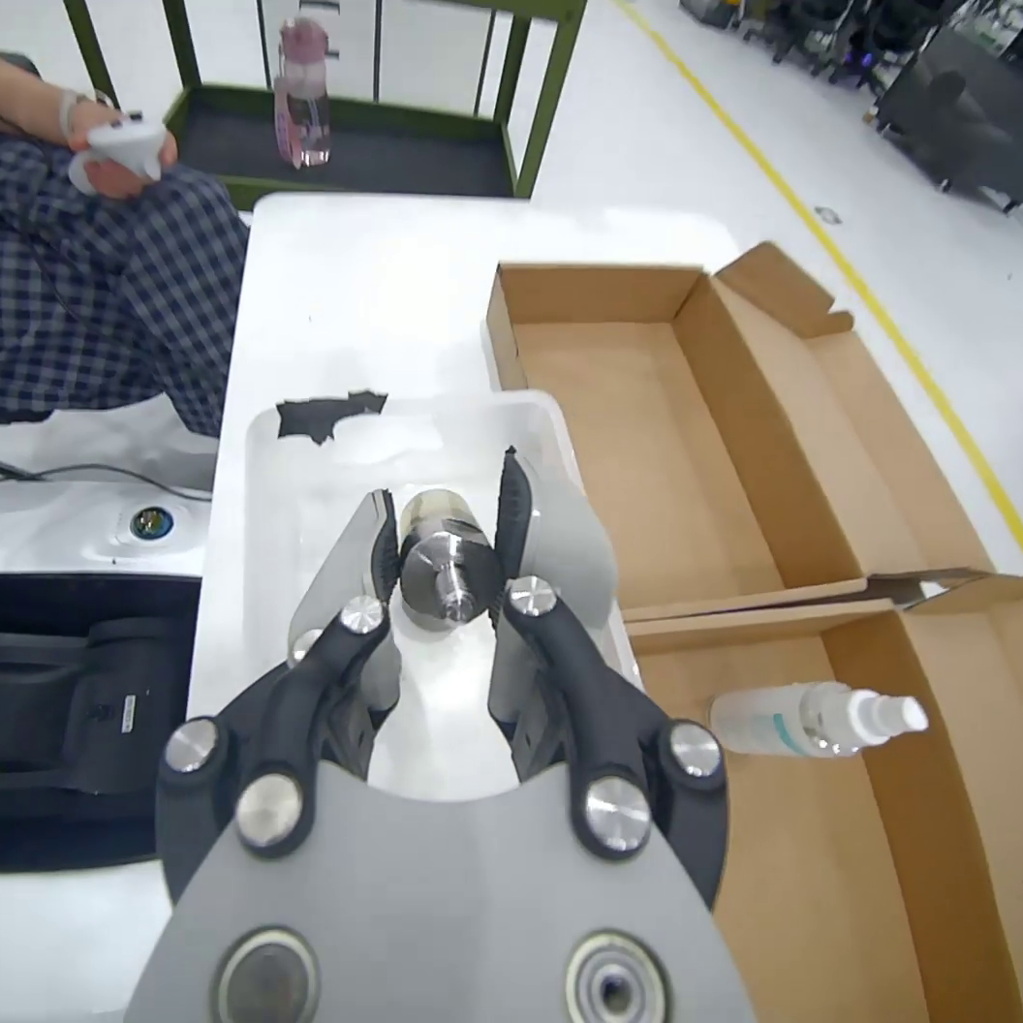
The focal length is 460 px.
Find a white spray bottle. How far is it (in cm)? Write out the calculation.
Pixel: (815, 724)
Edges: (819, 682), (819, 758)
Size in pixels = 758 - 682 = 76 px
Physical size ≈ 3.9 cm
Depth = focal length * physical size / size in pixels = 460 * 3.9 / 76 = 23.6 cm
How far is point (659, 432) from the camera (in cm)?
41.8
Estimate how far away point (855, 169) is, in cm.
211.1
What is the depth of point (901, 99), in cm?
226.2
